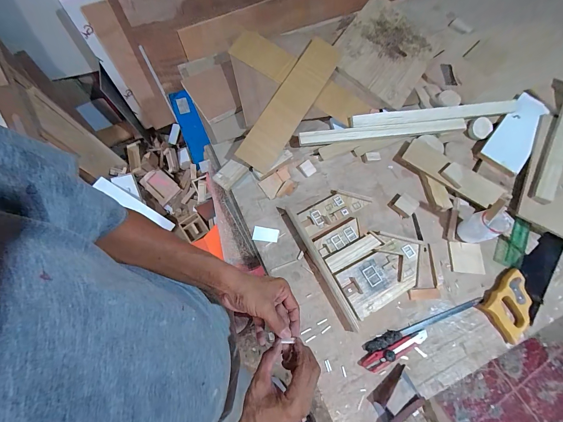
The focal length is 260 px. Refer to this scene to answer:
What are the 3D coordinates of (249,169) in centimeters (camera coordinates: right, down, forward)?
(-9.0, -11.6, 73.4)

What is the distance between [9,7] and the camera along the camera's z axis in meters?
1.11

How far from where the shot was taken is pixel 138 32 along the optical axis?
1.15 m

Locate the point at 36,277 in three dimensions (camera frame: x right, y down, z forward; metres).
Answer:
(-0.171, 0.046, 0.181)

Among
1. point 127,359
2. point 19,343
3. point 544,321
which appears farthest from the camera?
point 544,321

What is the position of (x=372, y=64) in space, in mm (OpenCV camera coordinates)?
(275, -442, 786)

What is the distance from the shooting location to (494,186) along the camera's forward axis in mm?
738

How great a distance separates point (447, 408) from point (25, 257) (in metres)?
1.45

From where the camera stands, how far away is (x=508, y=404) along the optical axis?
3.536ft

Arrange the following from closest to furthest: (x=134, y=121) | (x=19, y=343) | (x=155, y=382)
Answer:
(x=19, y=343)
(x=155, y=382)
(x=134, y=121)

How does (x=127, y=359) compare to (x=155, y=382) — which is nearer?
(x=127, y=359)

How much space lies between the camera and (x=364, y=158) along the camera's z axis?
0.77 m

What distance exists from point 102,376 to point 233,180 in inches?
22.01

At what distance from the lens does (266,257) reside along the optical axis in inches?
26.06

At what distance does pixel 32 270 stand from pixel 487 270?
0.87 metres

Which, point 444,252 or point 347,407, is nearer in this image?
point 347,407

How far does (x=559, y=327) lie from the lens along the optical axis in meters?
1.20

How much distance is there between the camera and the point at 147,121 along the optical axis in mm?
1577

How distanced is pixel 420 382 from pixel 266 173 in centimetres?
61.5

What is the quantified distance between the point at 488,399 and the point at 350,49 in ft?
4.79

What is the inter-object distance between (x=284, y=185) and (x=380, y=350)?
0.46m

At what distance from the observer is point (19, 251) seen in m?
0.18

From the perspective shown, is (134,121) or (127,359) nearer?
(127,359)
